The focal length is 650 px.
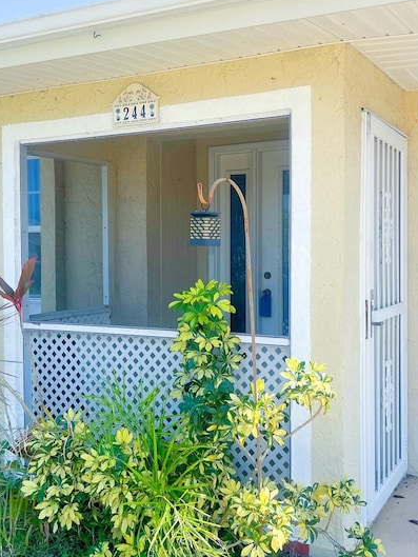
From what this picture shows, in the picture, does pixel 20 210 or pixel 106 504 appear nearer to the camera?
pixel 106 504

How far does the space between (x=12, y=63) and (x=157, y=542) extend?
2960mm

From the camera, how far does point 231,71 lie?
4.03 metres

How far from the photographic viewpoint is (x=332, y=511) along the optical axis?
3490 millimetres

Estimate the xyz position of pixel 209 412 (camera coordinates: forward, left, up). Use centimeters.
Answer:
(354, 0, -73)

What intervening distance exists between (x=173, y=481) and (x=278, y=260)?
384 centimetres

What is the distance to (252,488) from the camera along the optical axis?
3.43 meters

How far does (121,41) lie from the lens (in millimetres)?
3682

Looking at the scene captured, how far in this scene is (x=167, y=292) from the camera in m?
6.92

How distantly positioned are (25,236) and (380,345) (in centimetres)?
280

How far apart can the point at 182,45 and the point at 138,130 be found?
83cm

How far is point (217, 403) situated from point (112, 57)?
2182 millimetres

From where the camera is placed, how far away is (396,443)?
490 cm

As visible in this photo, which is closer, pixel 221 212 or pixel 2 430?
pixel 2 430

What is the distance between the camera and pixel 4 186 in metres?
4.98

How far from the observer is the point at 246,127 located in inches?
243

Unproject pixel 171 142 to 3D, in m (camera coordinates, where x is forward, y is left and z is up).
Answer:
(6.94, 0.41, 1.47)

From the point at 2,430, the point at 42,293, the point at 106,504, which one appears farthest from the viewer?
the point at 42,293

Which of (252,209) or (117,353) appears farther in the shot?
(252,209)

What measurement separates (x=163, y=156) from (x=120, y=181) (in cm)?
57

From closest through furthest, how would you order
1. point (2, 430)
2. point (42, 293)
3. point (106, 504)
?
point (106, 504)
point (2, 430)
point (42, 293)

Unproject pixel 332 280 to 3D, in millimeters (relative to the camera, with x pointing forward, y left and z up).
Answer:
(3767, -713, -11)

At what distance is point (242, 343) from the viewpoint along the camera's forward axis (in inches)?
165
